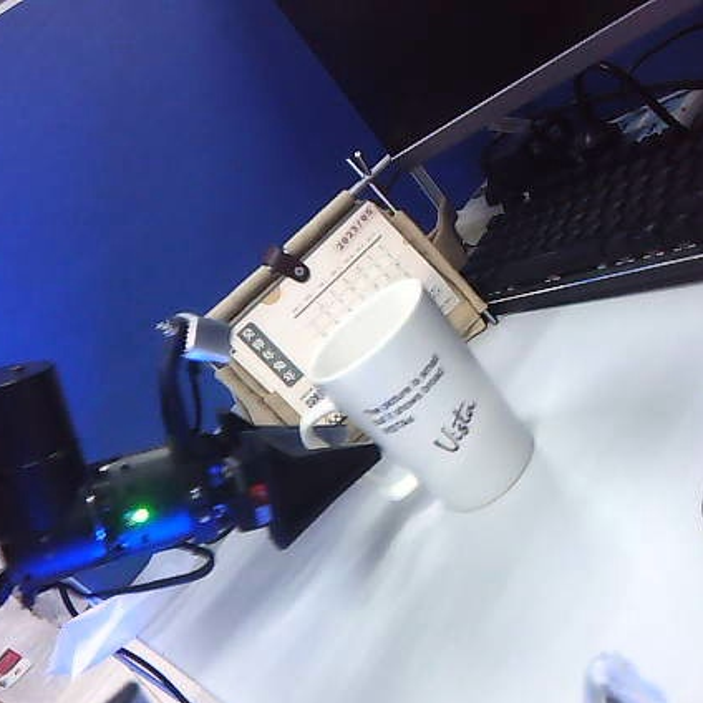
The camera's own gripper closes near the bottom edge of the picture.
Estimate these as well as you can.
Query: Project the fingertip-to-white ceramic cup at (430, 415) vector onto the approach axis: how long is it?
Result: 27.9 centimetres
